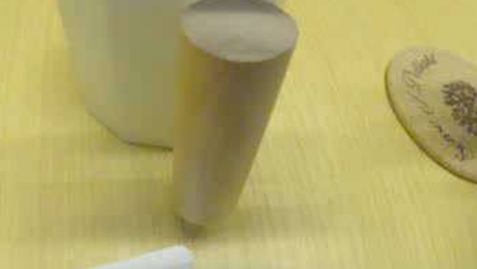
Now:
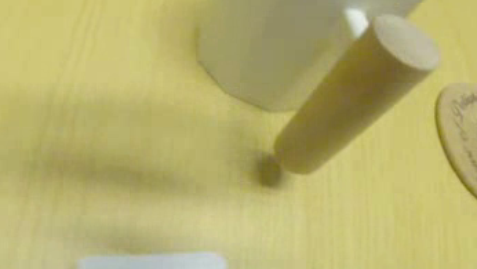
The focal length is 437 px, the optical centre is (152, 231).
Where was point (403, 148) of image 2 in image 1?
[354, 144]
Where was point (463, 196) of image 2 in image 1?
[443, 178]
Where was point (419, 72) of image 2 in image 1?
[267, 63]
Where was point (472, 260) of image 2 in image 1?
[469, 249]
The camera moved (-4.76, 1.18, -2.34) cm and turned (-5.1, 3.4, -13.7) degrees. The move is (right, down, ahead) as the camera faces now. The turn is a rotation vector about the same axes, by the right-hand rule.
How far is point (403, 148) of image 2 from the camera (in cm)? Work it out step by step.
Same point in image 1: (354, 144)
Lens distortion: too large to triangulate
Depth by eye ≈ 22.1 cm
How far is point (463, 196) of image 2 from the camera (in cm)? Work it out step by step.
Same point in image 1: (443, 178)
Lens distortion: too large to triangulate
Depth by eye ≈ 21.9 cm
